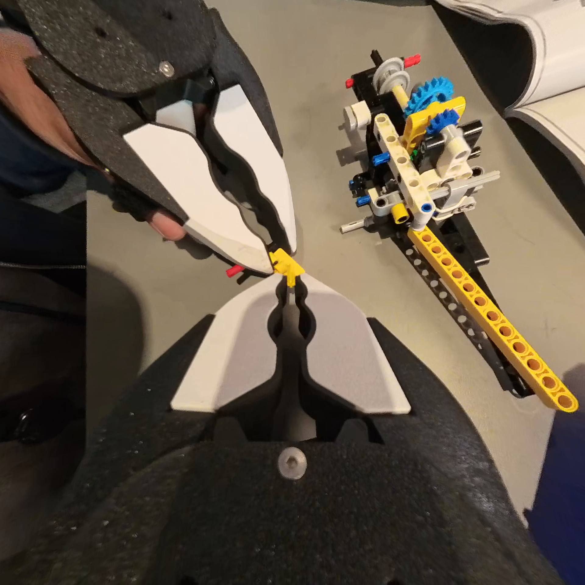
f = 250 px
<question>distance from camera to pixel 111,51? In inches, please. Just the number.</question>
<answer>3.9</answer>
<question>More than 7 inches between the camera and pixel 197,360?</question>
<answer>no</answer>
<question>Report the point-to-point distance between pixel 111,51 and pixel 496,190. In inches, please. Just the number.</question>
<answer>8.3</answer>
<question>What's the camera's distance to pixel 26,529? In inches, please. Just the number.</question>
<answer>5.8</answer>
